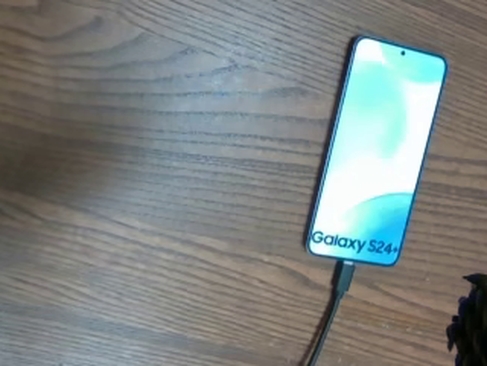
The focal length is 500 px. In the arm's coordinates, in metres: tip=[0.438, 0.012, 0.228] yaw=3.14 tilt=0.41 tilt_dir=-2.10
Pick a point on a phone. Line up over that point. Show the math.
Phone: at (394, 72)
Where the gripper would land: (110, 155)
Offset right in the image ≈ 0.194 m
Offset up in the image ≈ 0.056 m
Image right, in the arm's axes = (cos(yaw), sin(yaw)) = (cos(3.14), sin(3.14)) = (-1.000, 0.002)
Image up, in the arm's axes = (-sin(yaw), cos(yaw)) = (-0.002, -1.000)
Move = offset right × image right + offset up × image up = 0.194 × (-1.000, 0.002) + 0.056 × (-0.002, -1.000) = (-0.194, -0.056) m
Target = tip + move = (0.438, 0.012) + (-0.194, -0.056) = (0.244, -0.044) m
Length of the move = √((-0.194)² + (-0.056)²) = 0.202 m
Lined up before the move (within 0.02 m)? 0.202 ≥ 0.02, so no
